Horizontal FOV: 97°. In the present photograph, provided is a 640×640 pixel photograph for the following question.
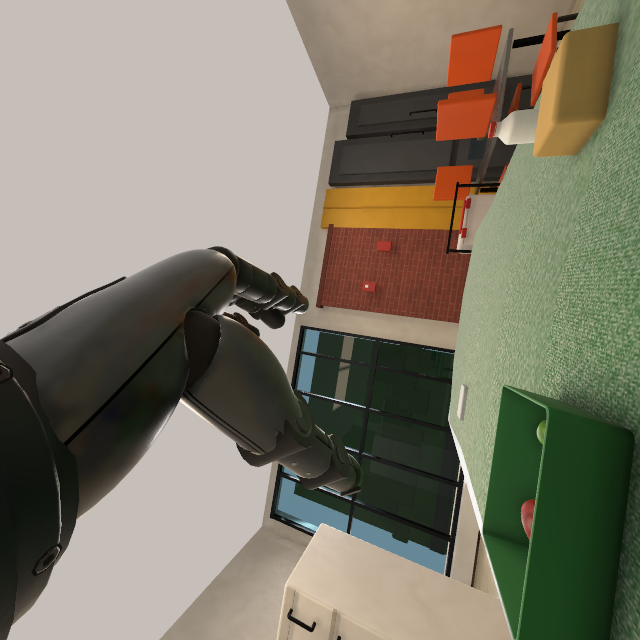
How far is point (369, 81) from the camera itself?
487.7cm

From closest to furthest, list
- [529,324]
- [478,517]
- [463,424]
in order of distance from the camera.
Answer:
[529,324] → [478,517] → [463,424]

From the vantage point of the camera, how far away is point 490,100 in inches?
86.03

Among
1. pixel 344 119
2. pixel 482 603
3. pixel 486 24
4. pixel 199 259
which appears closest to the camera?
pixel 199 259

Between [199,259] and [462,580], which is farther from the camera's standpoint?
[462,580]

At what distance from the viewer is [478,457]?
4.233 feet

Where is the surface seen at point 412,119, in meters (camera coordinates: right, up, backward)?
(1.568, 3.399, -4.788)

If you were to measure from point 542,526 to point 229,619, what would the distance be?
5.04 metres

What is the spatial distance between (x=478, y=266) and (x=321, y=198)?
400.4cm

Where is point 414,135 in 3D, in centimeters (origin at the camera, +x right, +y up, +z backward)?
(160.3, 312.9, -479.1)

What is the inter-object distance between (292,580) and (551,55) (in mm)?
4794

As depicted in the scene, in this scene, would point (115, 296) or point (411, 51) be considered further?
point (411, 51)

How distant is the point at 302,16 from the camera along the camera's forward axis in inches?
158.17

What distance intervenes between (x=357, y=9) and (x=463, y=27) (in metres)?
1.46

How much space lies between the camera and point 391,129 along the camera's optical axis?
494.1 cm

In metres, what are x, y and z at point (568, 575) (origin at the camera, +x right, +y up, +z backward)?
(0.358, -0.368, -0.407)

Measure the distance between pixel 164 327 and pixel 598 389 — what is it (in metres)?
0.69

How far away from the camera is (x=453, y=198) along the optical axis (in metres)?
3.60

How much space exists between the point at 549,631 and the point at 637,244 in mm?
600

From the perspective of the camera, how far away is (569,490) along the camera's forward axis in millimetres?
413

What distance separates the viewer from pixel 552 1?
3.41 metres

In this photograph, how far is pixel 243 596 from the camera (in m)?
3.98

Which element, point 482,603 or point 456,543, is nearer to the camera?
point 482,603
